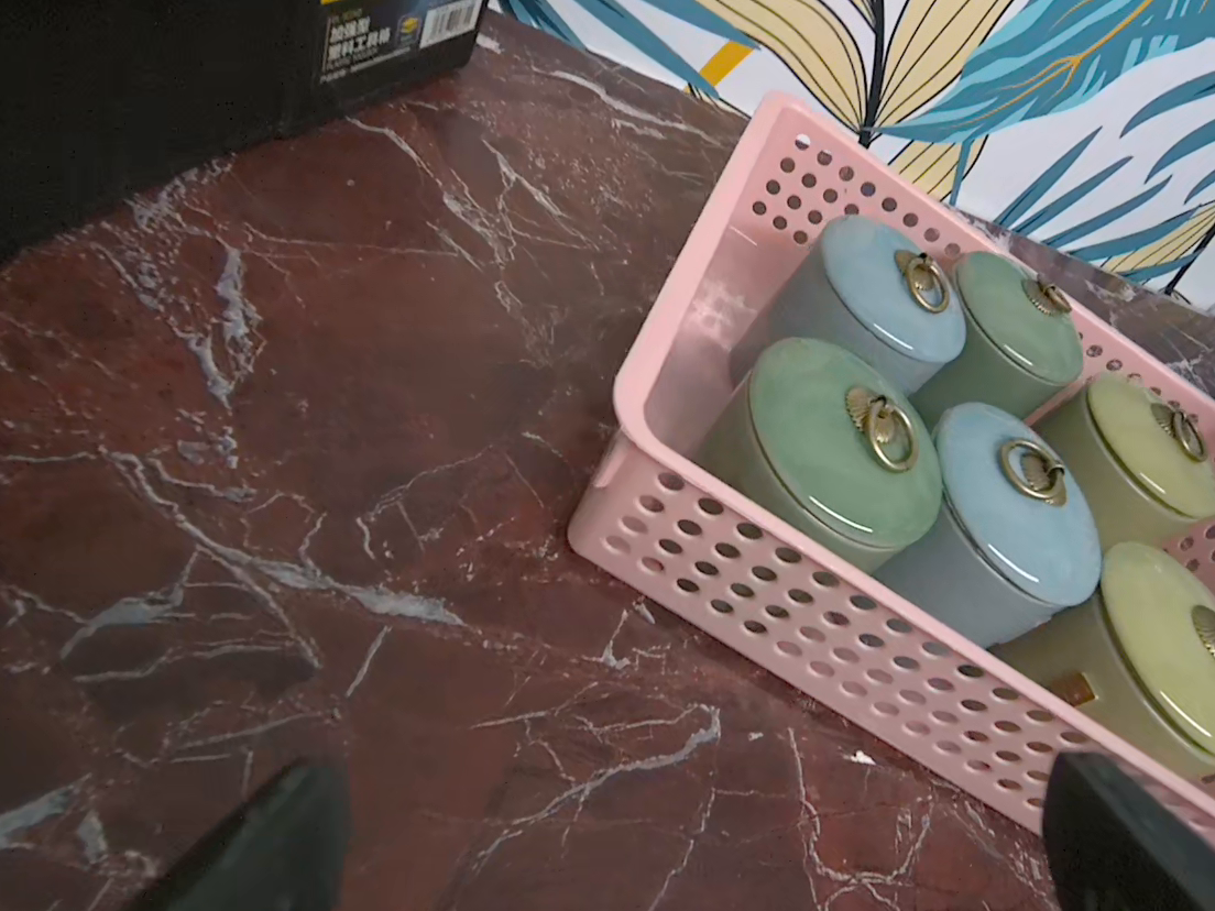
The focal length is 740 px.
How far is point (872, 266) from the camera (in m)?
0.329
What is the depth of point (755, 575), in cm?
24.9
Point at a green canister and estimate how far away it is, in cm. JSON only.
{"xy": [817, 440], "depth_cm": 25.5}
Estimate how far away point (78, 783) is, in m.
0.182
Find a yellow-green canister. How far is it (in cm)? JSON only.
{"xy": [1147, 656], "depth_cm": 26.7}
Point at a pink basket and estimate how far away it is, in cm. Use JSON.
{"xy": [669, 527], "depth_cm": 24.8}
